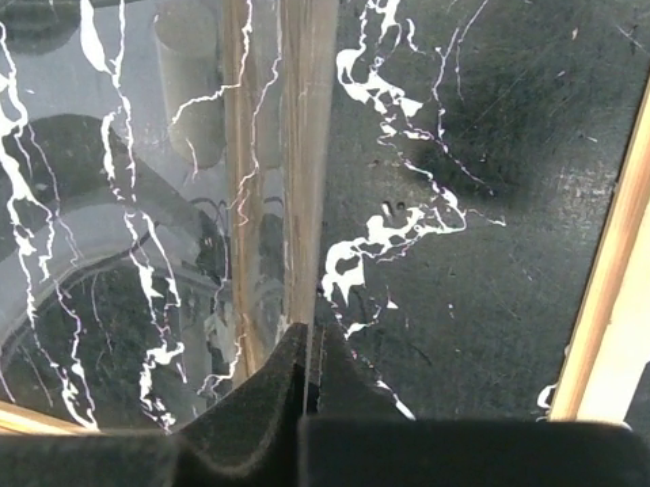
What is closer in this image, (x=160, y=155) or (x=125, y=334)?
(x=160, y=155)

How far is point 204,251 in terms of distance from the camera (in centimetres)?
24.1

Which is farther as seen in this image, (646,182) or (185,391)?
(185,391)

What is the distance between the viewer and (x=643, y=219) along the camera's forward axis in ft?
0.530

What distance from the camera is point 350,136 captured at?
201 millimetres

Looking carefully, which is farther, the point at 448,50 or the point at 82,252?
the point at 82,252

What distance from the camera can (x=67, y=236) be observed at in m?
0.264

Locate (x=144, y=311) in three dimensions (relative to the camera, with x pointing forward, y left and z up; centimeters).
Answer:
(26.7, 8.1, -3.1)

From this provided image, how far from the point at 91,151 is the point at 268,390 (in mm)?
176

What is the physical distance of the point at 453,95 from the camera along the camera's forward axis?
18.4 cm

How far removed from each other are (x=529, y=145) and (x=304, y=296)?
0.103 meters

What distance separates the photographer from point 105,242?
0.843 feet

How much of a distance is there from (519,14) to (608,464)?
0.162 metres

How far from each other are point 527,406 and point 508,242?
0.069 metres

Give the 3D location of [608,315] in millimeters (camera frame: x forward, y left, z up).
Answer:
(179, -88, -22)

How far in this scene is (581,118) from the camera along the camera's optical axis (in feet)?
0.571

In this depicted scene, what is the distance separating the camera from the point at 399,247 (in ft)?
0.693
